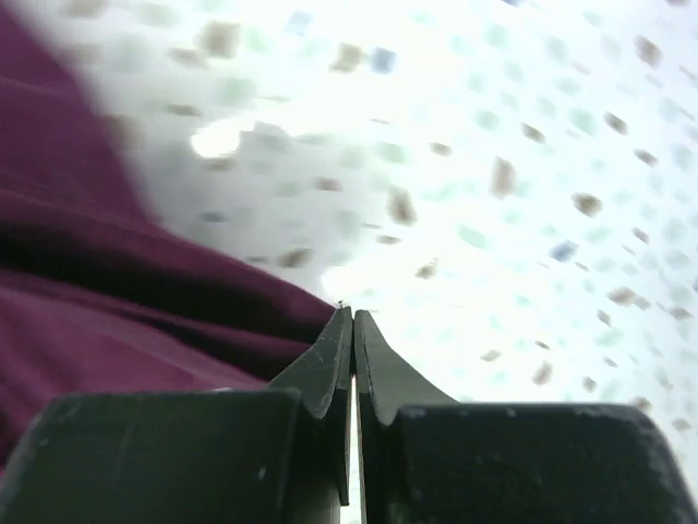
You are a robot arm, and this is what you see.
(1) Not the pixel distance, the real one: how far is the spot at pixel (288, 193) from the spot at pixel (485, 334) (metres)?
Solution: About 0.182 metres.
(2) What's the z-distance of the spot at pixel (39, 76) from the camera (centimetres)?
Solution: About 22.3 centimetres.
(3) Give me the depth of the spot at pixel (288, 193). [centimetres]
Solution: About 26.8 centimetres.
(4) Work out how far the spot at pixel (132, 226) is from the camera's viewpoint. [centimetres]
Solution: About 24.7 centimetres.
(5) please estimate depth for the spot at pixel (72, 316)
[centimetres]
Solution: About 24.8 centimetres.
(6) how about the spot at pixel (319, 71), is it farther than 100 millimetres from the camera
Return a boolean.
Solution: True
